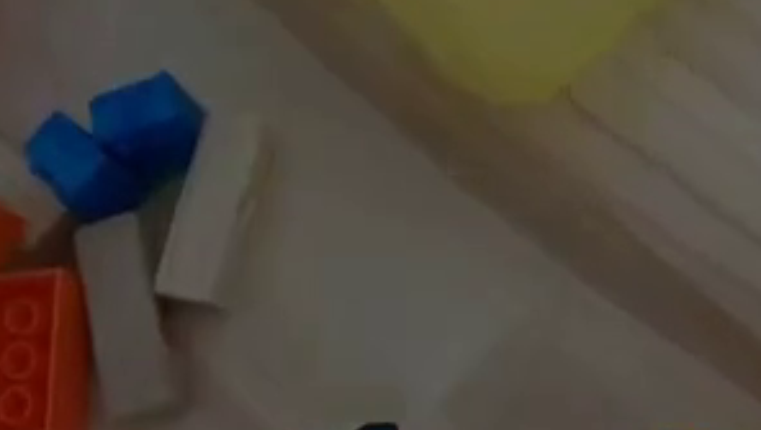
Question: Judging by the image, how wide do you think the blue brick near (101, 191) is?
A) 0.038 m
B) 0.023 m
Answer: B

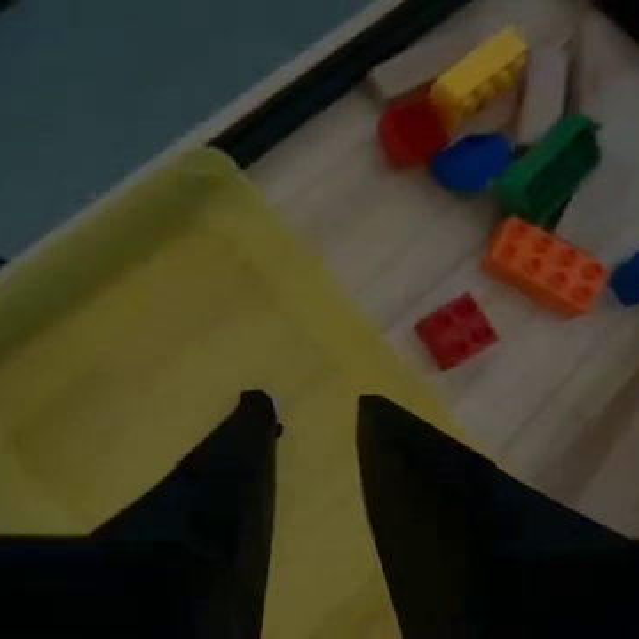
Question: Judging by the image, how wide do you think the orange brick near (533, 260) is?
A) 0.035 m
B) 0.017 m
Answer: A

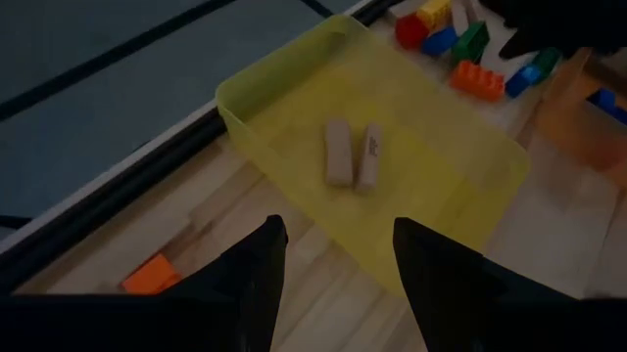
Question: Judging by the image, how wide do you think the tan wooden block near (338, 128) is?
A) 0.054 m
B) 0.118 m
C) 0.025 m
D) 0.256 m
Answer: C

